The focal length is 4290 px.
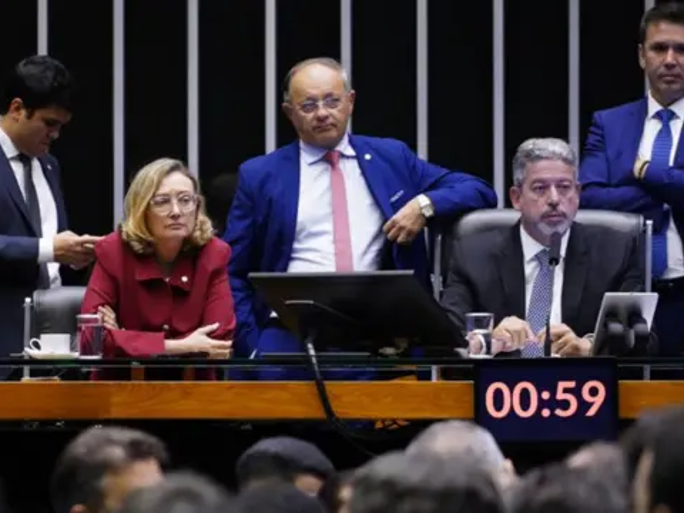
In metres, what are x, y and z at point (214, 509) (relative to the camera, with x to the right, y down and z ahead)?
(-0.18, 0.35, 5.91)

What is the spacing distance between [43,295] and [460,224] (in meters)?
1.42

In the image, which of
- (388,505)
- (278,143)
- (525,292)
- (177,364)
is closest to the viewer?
(388,505)

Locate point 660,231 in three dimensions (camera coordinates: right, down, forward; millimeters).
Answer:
(1092, -86, 14703)

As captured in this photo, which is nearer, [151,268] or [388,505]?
[388,505]

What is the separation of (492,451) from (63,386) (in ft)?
11.3

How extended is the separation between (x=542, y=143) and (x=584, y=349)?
1.36 m

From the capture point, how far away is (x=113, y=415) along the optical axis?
11.7m

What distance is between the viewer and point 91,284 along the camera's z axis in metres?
13.3

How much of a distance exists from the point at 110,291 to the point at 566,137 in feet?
16.1

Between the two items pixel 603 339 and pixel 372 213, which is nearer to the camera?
pixel 603 339

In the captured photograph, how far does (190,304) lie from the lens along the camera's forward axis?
13.4 meters

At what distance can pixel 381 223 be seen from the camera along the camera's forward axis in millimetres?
14410

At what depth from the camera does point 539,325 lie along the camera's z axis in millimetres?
13504

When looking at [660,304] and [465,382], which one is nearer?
[465,382]

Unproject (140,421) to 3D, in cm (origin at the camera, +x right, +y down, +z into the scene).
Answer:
(-56, 46, 1186)

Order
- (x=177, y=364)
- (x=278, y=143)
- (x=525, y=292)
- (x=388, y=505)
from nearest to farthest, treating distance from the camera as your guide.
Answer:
(x=388, y=505), (x=177, y=364), (x=525, y=292), (x=278, y=143)

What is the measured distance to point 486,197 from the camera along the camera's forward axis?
14.5 m

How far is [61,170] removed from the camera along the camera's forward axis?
1812 cm

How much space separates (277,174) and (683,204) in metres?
1.38

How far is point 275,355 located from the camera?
11.6 m

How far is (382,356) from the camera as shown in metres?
11.7

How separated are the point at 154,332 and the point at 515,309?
1.28 m
